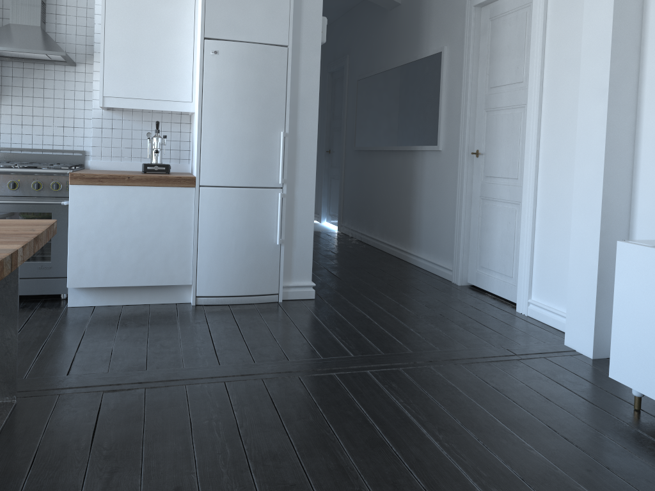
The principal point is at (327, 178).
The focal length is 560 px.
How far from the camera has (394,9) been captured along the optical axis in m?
6.33

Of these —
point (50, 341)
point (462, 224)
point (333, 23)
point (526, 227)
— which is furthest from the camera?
point (333, 23)

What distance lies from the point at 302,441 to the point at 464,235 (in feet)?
9.91

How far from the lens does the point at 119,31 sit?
3.91 metres

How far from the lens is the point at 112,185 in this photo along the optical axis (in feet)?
12.0

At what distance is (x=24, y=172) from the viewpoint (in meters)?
3.65

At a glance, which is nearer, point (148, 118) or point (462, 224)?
point (148, 118)

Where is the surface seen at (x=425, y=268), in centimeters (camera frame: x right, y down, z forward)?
(94, 86, 540)

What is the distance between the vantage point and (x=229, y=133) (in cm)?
383

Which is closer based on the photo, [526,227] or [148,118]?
[526,227]

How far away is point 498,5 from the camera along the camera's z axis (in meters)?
4.48

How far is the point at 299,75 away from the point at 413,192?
86.7 inches

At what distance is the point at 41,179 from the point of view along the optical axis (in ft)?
12.1

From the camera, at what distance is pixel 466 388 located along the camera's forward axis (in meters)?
2.62

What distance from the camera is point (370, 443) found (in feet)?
6.81

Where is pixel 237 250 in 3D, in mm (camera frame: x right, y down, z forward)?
(-619, 500, 3878)

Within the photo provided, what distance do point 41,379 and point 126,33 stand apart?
2375mm

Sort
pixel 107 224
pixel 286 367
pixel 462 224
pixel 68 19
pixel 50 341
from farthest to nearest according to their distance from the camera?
pixel 462 224
pixel 68 19
pixel 107 224
pixel 50 341
pixel 286 367

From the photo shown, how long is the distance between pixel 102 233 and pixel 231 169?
93 cm

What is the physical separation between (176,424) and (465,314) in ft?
7.57

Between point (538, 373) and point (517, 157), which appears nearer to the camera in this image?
point (538, 373)

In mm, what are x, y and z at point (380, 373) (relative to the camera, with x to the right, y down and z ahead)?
(258, 956, 2756)

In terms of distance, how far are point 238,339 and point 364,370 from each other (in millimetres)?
786
